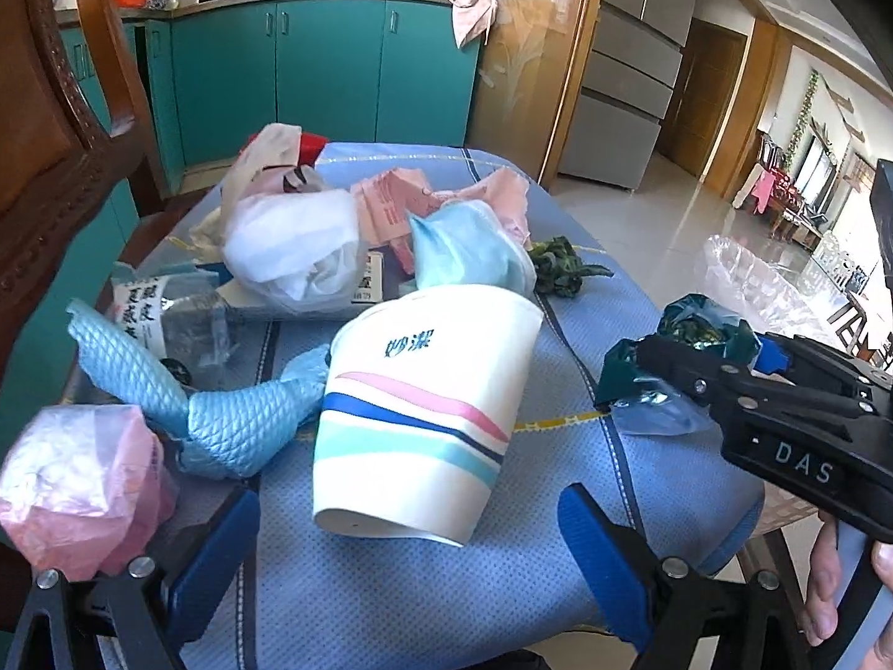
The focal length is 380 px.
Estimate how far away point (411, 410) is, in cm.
11.9
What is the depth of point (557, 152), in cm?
110.9
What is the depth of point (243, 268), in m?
0.147
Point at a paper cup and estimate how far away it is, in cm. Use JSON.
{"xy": [427, 375], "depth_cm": 12.5}
